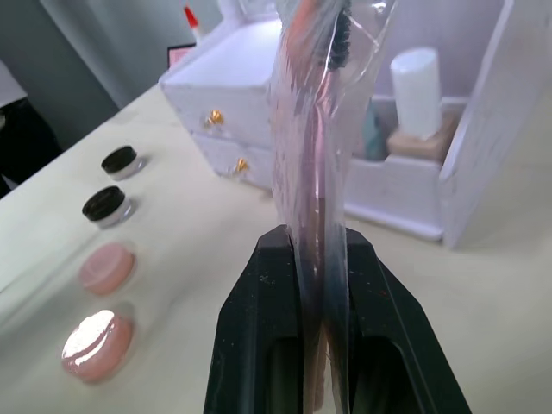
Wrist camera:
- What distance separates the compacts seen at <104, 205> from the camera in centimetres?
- Approximately 41.7 centimeters.
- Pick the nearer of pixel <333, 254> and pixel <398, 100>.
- Pixel <333, 254>.
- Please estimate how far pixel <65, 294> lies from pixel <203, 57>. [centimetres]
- Approximately 28.0 centimeters.
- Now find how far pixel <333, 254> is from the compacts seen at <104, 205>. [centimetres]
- Approximately 41.4 centimeters.
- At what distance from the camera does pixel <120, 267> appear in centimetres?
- Approximately 33.9 centimeters.
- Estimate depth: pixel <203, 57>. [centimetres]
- Approximately 33.9 centimeters.
